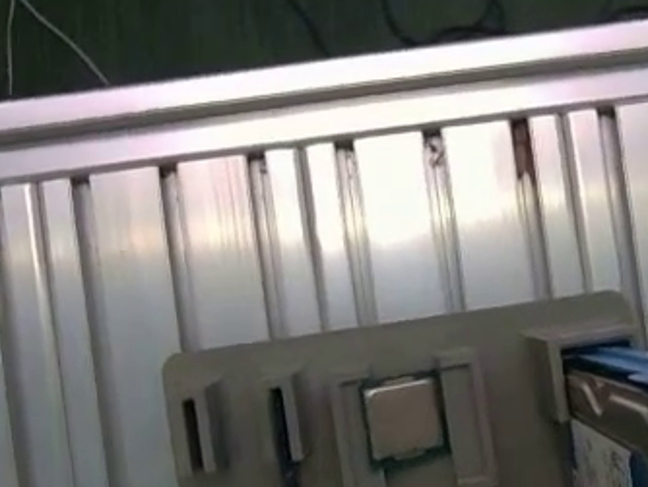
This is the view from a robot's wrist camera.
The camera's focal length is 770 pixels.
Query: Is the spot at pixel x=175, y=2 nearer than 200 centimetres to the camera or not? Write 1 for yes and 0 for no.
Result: 1
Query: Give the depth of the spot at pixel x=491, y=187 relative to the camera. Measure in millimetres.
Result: about 345 millimetres
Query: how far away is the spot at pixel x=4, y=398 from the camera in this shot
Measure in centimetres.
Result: about 35.5 centimetres
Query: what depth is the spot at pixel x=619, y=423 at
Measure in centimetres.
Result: about 22.5 centimetres
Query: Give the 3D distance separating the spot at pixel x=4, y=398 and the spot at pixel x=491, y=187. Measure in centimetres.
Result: about 23.8 centimetres
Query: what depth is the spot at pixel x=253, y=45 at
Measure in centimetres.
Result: about 124.0 centimetres
